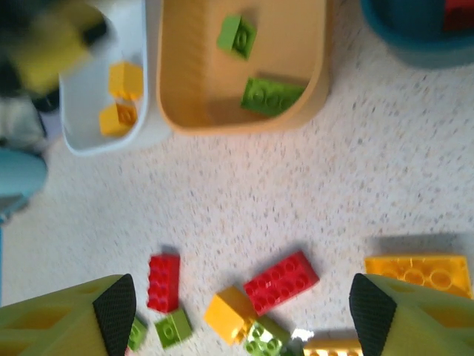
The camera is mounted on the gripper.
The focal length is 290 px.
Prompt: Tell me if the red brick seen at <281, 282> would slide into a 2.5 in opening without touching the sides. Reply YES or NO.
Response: YES.

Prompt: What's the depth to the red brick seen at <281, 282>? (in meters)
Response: 0.256 m.

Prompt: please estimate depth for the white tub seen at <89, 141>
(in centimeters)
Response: 37.7 cm.

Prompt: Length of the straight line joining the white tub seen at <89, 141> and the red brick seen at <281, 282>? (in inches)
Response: 11.7 in.

